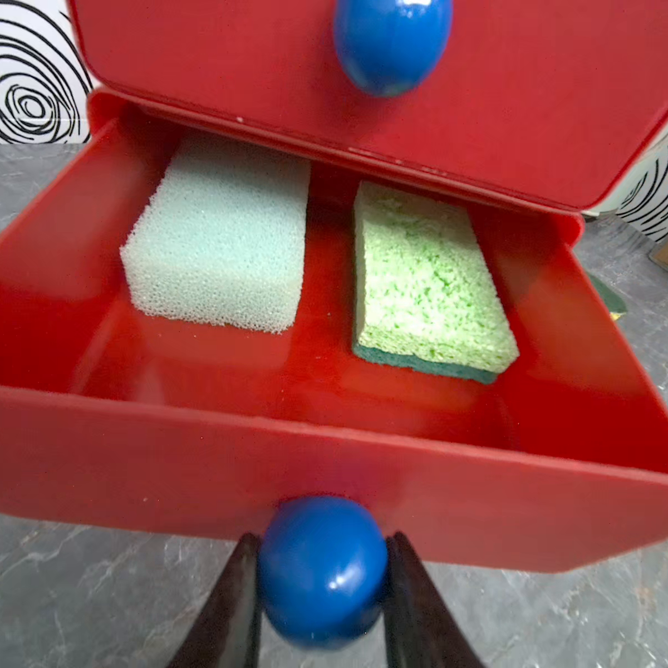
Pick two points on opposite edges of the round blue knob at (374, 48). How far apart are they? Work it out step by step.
True span ≈ 2.9 cm
Edges: (335, 48), (444, 48)
Span in pixels = 444 − 335 = 109 px
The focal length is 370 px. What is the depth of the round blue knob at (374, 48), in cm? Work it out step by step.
Depth = focal length × true span ÷ span in pixels = 370 × 2.9 ÷ 109 = 9.8 cm
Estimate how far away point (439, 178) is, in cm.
13.6
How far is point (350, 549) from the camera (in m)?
0.081
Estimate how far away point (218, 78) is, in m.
0.117
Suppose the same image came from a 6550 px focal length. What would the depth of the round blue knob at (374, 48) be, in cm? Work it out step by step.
Depth = focal length × true span ÷ span in pixels = 6550 × 2.9 ÷ 109 = 174.3 cm
